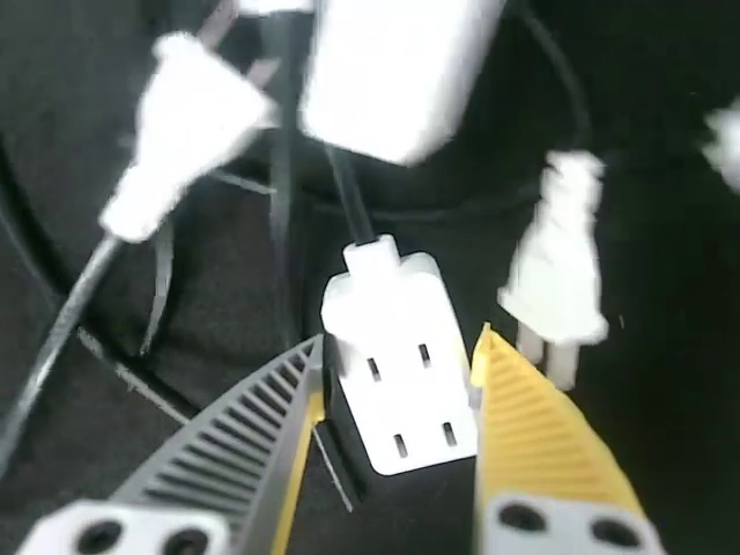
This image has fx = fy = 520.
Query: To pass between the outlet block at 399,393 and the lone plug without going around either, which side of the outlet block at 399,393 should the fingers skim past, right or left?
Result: right
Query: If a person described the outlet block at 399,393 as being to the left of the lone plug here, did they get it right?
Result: yes
